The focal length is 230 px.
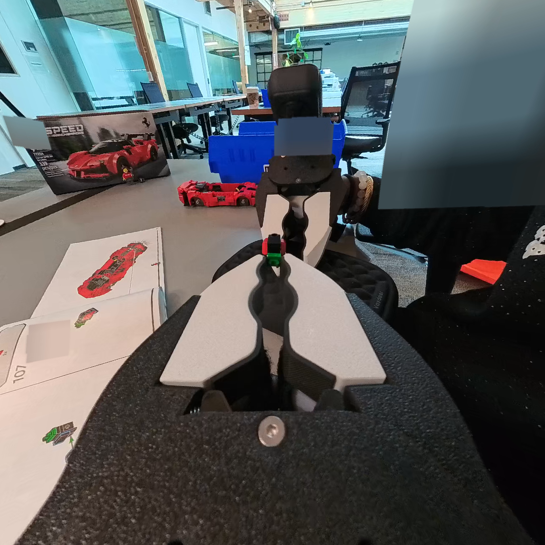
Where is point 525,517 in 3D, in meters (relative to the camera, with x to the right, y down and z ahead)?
(0.126, 0.121, 0.113)

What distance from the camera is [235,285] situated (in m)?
0.101

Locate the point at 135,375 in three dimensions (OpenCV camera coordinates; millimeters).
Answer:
(-39, 30, 65)

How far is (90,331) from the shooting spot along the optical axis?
191 mm

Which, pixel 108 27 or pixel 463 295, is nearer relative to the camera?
pixel 463 295

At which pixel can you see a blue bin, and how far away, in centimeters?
(241,156), 49.2 centimeters

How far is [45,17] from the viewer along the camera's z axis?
3.656m

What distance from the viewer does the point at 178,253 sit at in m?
0.314

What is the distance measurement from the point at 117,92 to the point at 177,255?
628.4 centimetres

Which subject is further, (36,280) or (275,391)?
(36,280)

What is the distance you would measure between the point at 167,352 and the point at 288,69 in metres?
0.221

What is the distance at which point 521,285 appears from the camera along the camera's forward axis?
0.154m

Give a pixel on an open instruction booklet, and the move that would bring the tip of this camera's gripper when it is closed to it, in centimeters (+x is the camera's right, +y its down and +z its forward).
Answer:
(97, 339), offset (-14.4, 6.4, 4.4)

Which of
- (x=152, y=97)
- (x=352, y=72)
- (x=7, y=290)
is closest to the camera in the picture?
(x=7, y=290)

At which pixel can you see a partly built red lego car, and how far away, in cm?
(217, 194), 42.5 cm

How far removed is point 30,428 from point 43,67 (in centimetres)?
626.7

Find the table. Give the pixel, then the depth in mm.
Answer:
(191, 236), 352 mm

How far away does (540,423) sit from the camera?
13.0 cm

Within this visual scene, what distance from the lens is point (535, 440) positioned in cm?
12.8

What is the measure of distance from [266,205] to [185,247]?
146 mm

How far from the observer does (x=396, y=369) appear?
6.6 cm
